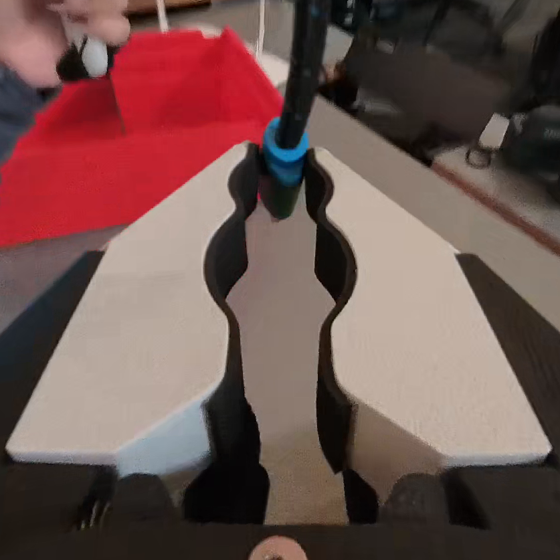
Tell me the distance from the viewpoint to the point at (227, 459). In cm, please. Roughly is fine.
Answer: Approx. 37 cm.
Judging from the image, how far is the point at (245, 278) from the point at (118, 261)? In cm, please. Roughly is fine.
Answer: Approx. 38 cm.
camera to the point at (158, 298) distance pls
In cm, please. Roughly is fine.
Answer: Approx. 9 cm.
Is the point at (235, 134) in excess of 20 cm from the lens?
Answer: Yep.
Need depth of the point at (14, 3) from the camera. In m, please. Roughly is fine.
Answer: Approx. 0.28 m.
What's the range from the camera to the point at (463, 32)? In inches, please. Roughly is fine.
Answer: Approx. 98 in.
